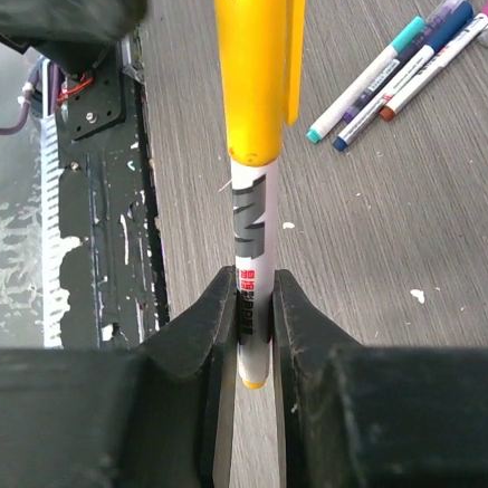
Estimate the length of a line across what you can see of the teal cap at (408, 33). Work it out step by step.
Real size ≈ 2.9 cm
Edge pixels: (394, 48), (423, 20)
Size in the image = √((423 − 394)² + (48 − 20)²) = 40 px
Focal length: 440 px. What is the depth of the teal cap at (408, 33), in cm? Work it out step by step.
Distance = focal length × real size ÷ size in the image = 440 × 2.9 ÷ 40 = 31.9 cm
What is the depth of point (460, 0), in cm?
32.2
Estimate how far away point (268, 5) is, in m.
0.066
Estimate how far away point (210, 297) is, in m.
0.112
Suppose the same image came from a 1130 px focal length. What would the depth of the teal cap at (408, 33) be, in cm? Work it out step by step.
Distance = focal length × real size ÷ size in the image = 1130 × 2.9 ÷ 40 = 81.9 cm
